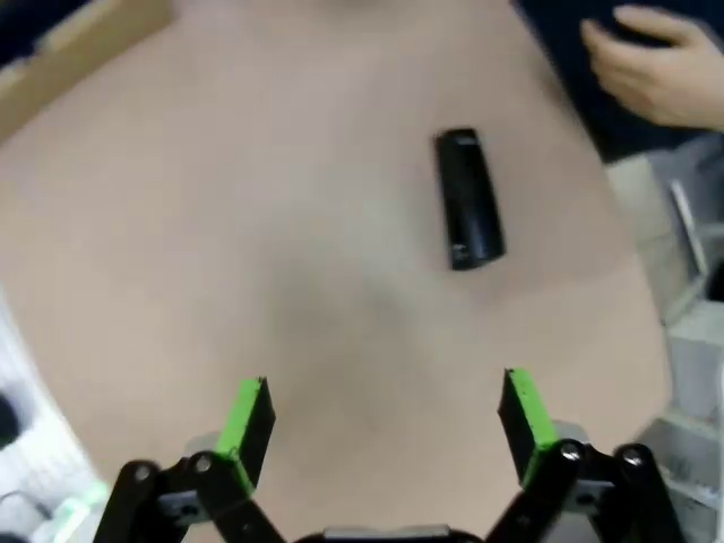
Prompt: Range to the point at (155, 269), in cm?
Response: Approx. 31.3 centimetres

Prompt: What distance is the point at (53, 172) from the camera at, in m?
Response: Approx. 0.294 metres

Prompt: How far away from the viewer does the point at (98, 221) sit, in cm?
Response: Approx. 30.4 centimetres

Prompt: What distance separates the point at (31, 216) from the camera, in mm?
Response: Approx. 290 millimetres

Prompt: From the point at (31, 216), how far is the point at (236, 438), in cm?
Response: Approx. 34.4 centimetres

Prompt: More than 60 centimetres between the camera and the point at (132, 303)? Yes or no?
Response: No

